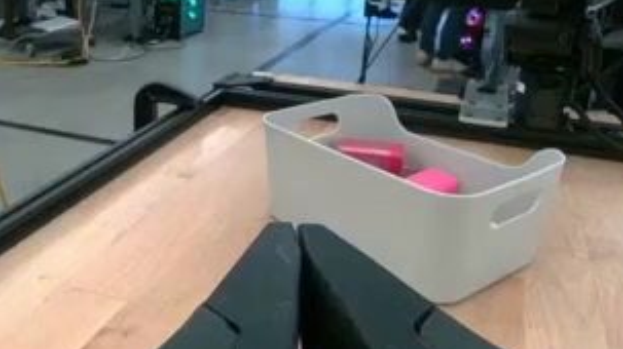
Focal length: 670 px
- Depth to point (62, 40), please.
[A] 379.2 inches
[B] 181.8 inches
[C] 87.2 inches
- B
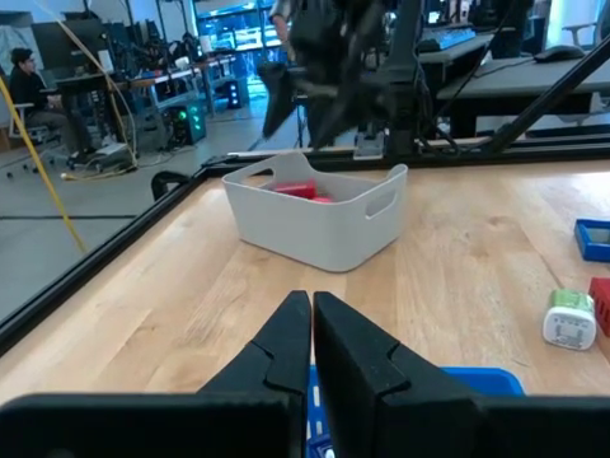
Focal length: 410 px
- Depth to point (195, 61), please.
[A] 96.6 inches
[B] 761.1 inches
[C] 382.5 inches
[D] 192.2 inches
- D
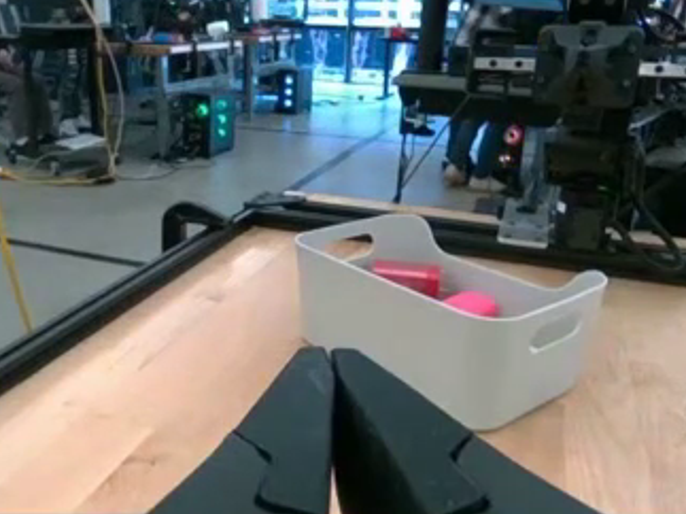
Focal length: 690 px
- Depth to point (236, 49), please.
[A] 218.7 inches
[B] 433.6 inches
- A
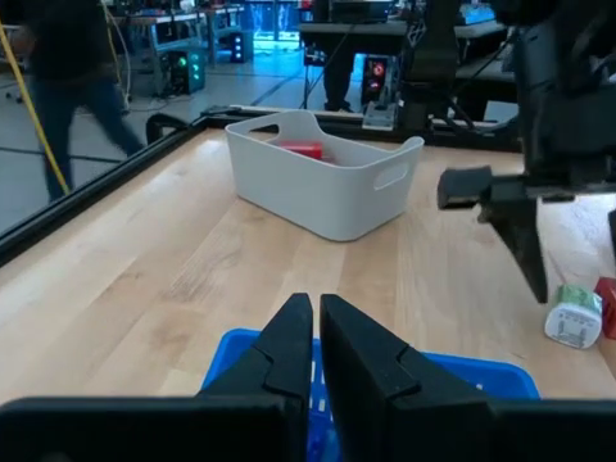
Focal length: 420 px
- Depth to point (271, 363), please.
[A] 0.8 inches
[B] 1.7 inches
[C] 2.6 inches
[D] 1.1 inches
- C
